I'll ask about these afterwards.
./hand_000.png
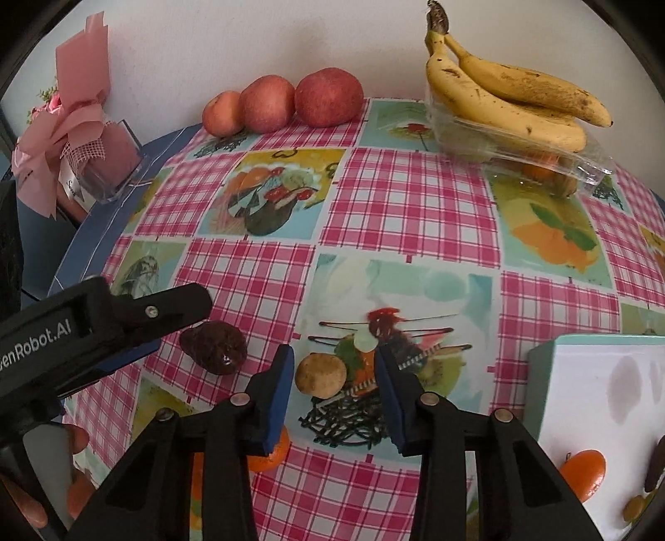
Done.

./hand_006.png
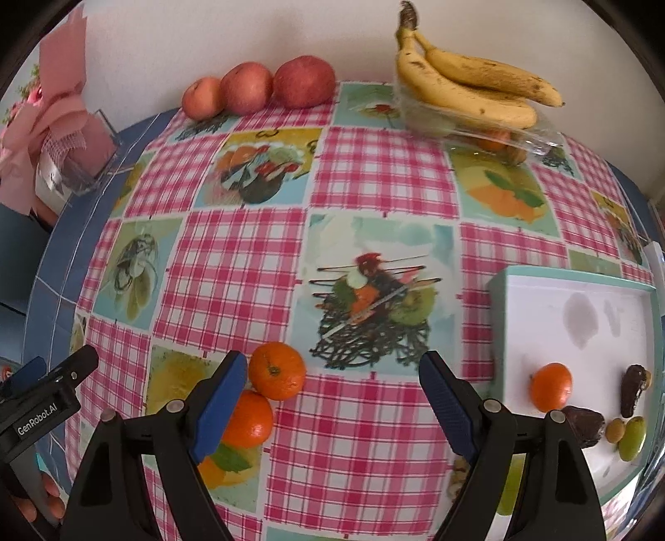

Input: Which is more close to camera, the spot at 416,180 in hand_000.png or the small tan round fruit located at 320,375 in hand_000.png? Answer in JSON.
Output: {"result": "small tan round fruit located at 320,375 in hand_000.png"}
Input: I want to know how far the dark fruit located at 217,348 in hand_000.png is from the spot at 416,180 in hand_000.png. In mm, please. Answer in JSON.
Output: {"result_mm": 187}
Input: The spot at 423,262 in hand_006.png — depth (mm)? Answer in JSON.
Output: {"result_mm": 181}
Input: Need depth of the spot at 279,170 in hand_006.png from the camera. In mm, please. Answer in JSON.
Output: {"result_mm": 222}
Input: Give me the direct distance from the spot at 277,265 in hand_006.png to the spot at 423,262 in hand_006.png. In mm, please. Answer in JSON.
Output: {"result_mm": 110}
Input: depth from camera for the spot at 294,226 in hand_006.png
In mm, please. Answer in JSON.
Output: {"result_mm": 200}
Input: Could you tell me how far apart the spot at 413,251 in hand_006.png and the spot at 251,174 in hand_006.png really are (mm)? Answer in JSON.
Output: {"result_mm": 169}
